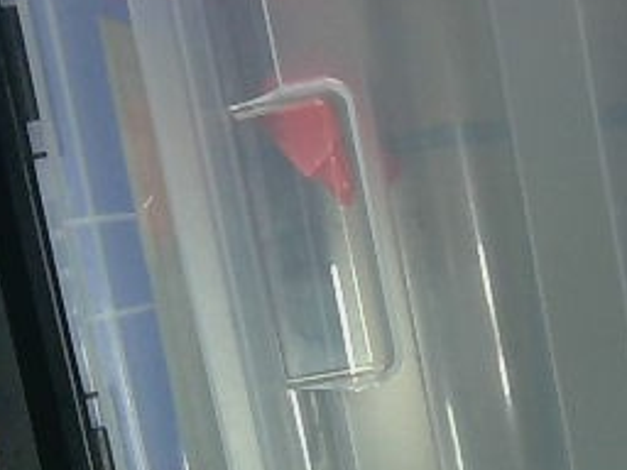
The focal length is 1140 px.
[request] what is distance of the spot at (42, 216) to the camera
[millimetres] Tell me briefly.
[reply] The spot at (42, 216) has a depth from the camera of 343 millimetres.
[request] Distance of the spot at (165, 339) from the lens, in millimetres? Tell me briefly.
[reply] Looking through the camera, the spot at (165, 339) is about 356 millimetres away.
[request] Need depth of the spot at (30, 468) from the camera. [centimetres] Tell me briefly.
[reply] From the viewpoint of this photo, the spot at (30, 468) is 34.4 centimetres away.
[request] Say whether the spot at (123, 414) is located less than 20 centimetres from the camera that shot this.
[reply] No.
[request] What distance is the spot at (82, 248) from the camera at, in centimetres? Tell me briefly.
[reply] The z-distance from the camera to the spot at (82, 248) is 33.2 centimetres.
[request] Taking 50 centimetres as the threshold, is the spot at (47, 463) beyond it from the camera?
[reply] No.
